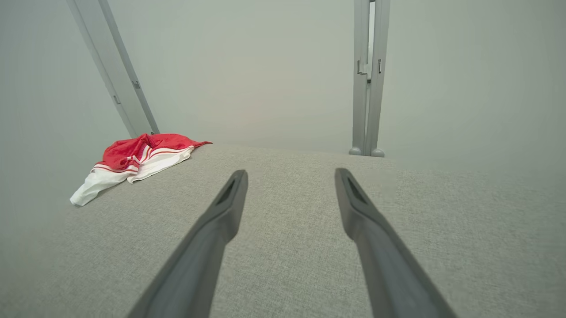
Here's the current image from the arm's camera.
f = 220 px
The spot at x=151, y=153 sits 0.503 m from the camera.
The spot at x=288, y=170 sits 0.385 m from the camera.
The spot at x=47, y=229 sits 0.342 m from the camera.
